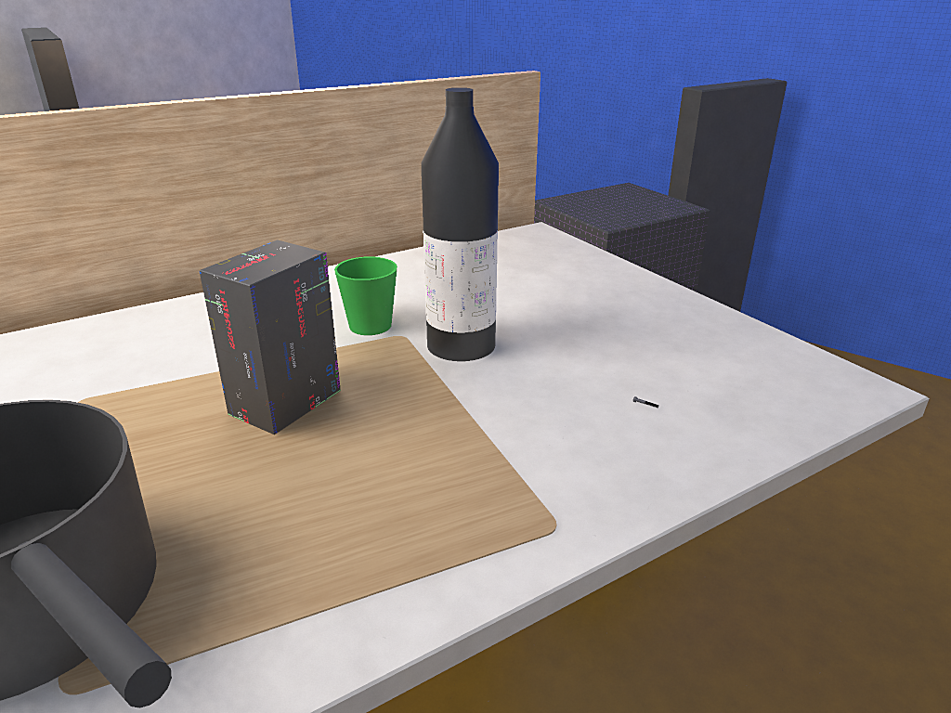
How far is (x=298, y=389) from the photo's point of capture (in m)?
0.746

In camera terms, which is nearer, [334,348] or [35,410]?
[35,410]

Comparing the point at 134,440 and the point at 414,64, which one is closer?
the point at 134,440

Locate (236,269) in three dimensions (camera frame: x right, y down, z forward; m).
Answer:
(-0.231, -0.084, 0.684)

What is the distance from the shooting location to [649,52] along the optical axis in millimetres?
2746

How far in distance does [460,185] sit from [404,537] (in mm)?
380

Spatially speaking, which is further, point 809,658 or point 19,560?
point 809,658

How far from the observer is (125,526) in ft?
1.671

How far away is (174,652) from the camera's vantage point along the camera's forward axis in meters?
0.502

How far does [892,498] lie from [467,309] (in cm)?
172.3

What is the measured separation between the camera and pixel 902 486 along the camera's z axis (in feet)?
6.718

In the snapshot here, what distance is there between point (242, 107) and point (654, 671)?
134.6cm

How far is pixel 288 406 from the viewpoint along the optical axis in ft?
2.425

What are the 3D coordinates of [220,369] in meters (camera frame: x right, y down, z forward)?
(-0.265, 0.014, 0.736)

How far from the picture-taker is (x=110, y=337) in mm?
927

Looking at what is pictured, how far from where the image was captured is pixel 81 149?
3.051ft

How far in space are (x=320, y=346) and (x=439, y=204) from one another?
203mm

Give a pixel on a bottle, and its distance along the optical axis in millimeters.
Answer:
[460,234], 794 millimeters
